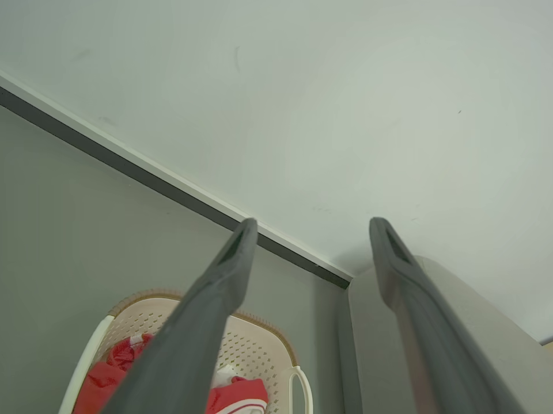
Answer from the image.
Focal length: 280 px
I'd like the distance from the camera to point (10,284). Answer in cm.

That's 41.3 centimetres.

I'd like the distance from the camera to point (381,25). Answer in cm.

That's 45.9 centimetres.

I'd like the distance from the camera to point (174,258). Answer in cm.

That's 60.7 centimetres.

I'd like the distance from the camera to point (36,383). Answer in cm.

That's 36.2 centimetres.

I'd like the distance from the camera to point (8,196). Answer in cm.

That's 48.1 centimetres.

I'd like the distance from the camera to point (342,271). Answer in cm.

That's 85.0 centimetres.

